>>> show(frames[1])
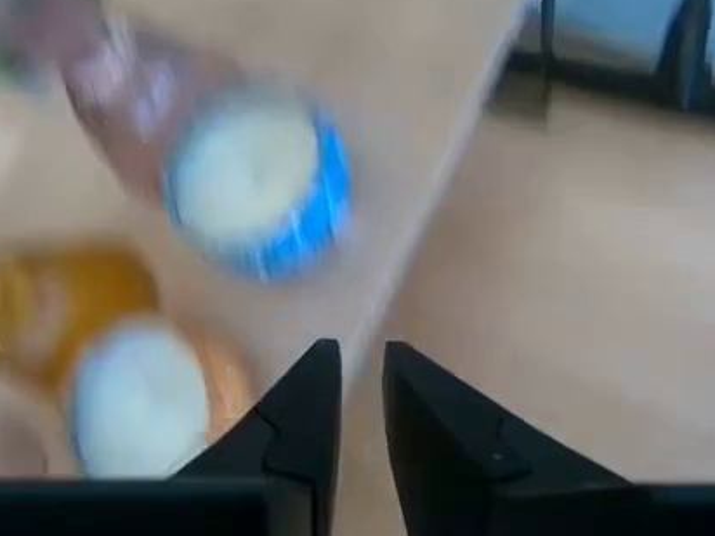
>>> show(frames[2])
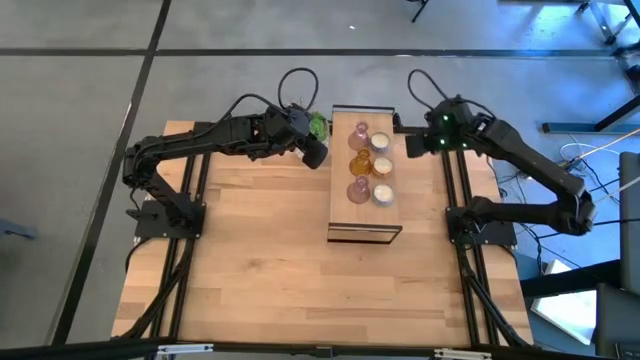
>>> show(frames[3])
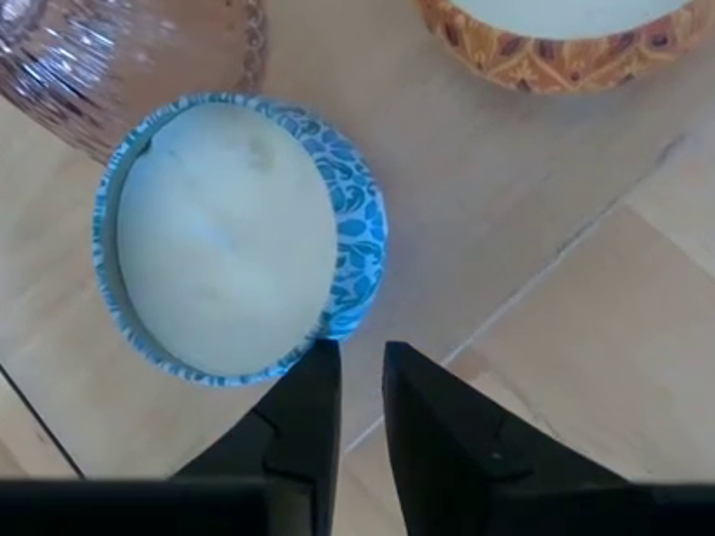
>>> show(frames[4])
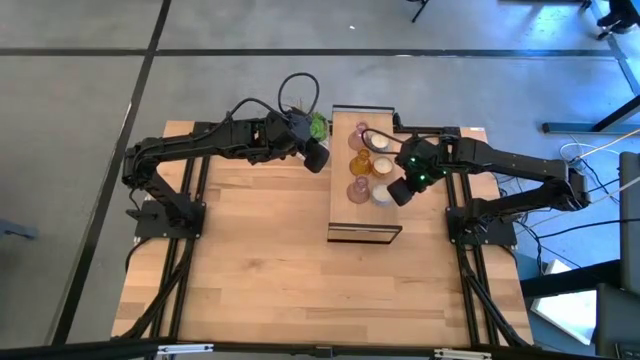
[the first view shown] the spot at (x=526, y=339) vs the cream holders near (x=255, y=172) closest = The cream holders near (x=255, y=172).
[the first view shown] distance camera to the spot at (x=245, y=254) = 163 mm.
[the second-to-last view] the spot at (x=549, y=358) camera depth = 269 mm.
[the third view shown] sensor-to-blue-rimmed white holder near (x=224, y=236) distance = 116 mm.
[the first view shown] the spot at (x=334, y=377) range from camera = 89 mm.
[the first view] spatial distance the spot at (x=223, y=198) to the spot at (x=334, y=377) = 90 mm.
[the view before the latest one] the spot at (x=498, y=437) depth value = 70 mm.
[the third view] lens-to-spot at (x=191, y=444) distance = 155 mm.
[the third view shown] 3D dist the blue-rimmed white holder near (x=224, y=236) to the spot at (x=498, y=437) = 70 mm.
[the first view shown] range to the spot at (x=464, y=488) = 66 mm.
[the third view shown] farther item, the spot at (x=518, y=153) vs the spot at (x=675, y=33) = The spot at (x=518, y=153).
